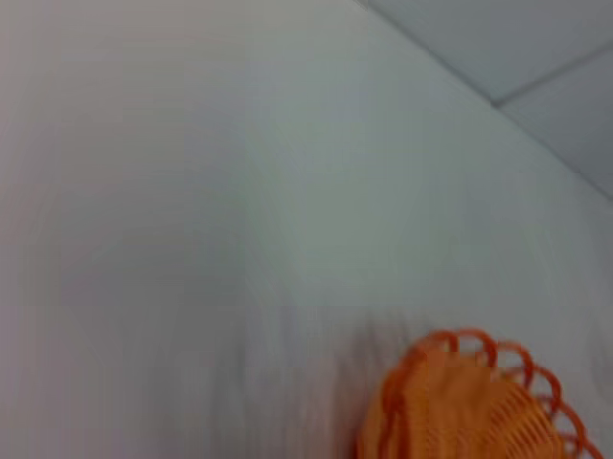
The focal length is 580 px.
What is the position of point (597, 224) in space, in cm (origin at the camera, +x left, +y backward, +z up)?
(-31.3, -62.0, 0.8)

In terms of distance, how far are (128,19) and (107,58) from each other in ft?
0.08

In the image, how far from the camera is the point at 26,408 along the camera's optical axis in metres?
0.14

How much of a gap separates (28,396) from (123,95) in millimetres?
104

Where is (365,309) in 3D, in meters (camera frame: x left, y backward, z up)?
(-0.029, -0.255, -0.034)

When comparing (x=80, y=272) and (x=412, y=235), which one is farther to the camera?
(x=412, y=235)

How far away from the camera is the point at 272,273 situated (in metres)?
0.22

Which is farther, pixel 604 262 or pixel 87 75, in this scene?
pixel 604 262

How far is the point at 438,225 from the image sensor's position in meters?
0.34

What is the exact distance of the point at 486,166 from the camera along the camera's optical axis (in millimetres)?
437

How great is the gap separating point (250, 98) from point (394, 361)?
0.13 metres

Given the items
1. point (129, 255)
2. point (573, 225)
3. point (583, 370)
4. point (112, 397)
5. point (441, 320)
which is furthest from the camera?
point (573, 225)

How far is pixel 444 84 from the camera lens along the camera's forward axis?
0.44m

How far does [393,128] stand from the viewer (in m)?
0.35

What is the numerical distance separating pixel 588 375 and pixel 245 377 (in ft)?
1.09

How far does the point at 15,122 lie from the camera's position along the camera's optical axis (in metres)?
0.17

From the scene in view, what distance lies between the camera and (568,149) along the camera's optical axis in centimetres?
59.5

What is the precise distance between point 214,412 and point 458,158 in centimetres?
28.4

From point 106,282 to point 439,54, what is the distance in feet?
1.16

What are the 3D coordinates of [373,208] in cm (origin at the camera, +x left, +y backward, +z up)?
(-3.7, -29.4, 1.2)

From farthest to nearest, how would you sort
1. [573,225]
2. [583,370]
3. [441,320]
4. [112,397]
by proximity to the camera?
[573,225], [583,370], [441,320], [112,397]

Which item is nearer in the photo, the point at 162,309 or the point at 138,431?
the point at 138,431

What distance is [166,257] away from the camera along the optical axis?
18.6 cm
